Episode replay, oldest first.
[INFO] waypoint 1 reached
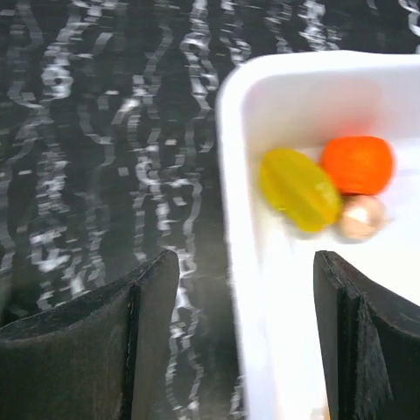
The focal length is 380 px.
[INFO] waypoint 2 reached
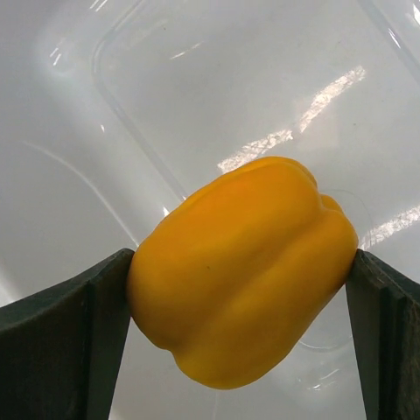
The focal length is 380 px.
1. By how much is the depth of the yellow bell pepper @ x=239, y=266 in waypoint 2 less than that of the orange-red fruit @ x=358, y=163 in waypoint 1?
0.232 metres
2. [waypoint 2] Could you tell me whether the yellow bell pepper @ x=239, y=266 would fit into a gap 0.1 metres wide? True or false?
True
